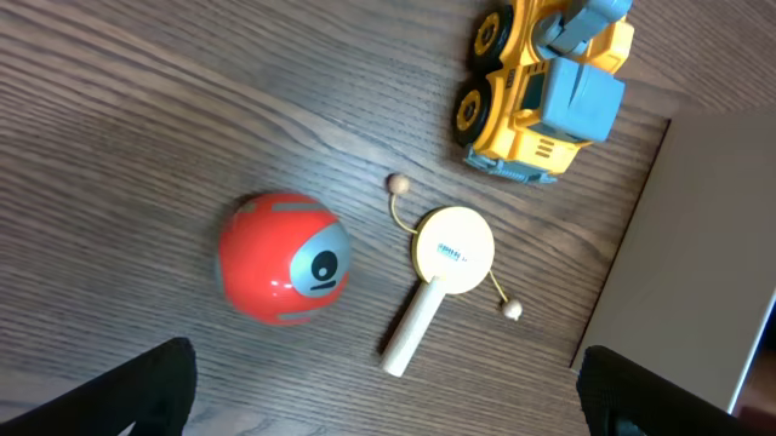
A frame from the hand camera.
Say whether the arm needs to shift left or right to align with the yellow toy at (537, 104). Reply in plain English.
=> Going by the photo, right.
What advance is still needed to bring the fingertips level with the yellow toy at (537, 104)? I need it in metres. Reply in plain English.
=> 0.110 m in the pointing direction.
In the gripper frame, how far must I translate up or down so I'm aligned with the yellow toy at (537, 104)? I need it in metres. Reply in plain English.
=> Go 0.041 m up.
How far to the left or right of where the gripper is pointing is the red ball? I need it in metres. Reply in plain English.
=> My estimate is 0.041 m to the left.
gripper pushed 0.1 m where it points... still short of the red ball? Write 1 for yes and 0 for no.
=> 0
